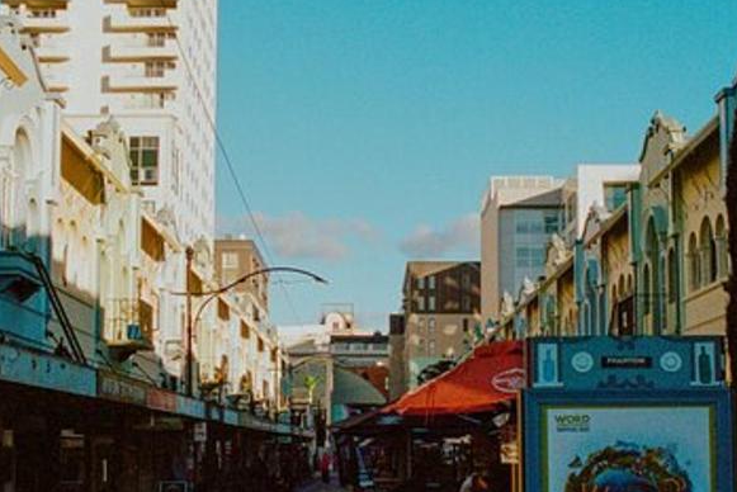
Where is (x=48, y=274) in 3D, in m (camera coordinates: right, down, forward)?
(-6.13, 0.55, 23.89)

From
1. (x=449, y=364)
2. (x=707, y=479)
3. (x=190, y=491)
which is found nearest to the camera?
(x=707, y=479)

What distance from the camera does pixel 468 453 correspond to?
35459 millimetres

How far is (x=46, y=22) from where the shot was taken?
71.6 meters

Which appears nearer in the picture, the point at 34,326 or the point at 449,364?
the point at 34,326

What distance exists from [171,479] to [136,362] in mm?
5422

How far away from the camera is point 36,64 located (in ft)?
79.4

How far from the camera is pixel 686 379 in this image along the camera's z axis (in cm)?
778

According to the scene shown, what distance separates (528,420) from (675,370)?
992 millimetres

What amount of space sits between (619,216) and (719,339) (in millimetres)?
24376

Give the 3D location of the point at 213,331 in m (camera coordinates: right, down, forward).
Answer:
(-6.66, 3.70, 53.59)

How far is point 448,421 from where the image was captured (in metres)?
20.4

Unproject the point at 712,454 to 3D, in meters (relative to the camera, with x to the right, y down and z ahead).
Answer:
(2.11, 1.29, 7.66)

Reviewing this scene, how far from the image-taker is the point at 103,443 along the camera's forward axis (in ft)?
101

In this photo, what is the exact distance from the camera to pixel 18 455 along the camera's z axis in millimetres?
23340

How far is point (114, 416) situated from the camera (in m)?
28.6

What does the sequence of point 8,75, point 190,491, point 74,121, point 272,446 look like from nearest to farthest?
1. point 8,75
2. point 190,491
3. point 74,121
4. point 272,446

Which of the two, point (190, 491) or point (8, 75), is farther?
point (190, 491)

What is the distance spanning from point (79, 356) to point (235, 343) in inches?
1470

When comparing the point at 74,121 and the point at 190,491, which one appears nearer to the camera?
the point at 190,491

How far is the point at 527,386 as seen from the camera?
7.78 m

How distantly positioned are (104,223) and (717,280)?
14.9 meters

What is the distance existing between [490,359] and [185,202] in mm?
57470
